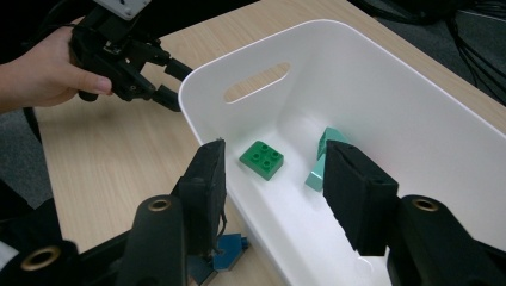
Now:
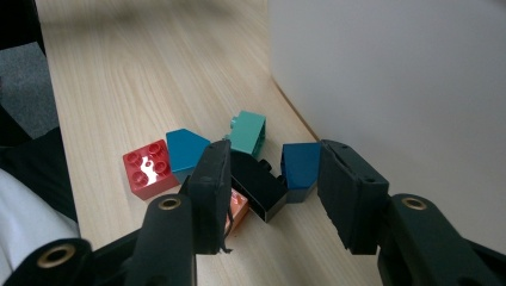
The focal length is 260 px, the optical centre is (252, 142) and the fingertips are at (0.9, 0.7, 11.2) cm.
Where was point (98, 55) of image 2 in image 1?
[85, 152]
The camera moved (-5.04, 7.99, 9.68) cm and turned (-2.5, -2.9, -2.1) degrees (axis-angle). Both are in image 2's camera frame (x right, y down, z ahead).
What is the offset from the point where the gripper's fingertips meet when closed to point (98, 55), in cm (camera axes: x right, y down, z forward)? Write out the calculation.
Same point in image 1: (85, 152)
Lens distortion: small
Corrected for the turn = (85, 152) rotated by (2.5, 2.9, 2.1) degrees = (103, 135)
Parallax in y = 135 - 55 = 80 px
Pixels from centre = 135 - 142 = -7 px
Depth = (focal length * move down - pixels from centre * move ahead) / parallax = (260 * 7.99 - (-7) * 9.68) / 80 = (2077.4 - (-67.76)) / 80 = 2145.16 / 80 = 26.8 cm
Right of the camera ~ -16.0 cm
Down from the camera ~ -9.1 cm
Offset = (right, down, depth) - fingertips = (-16.0, -9.1, 26.8) - (0.9, 0.7, 11.2) = (-16.9, -9.8, 15.6) cm
If I closed now, would that point be between the fingertips? no
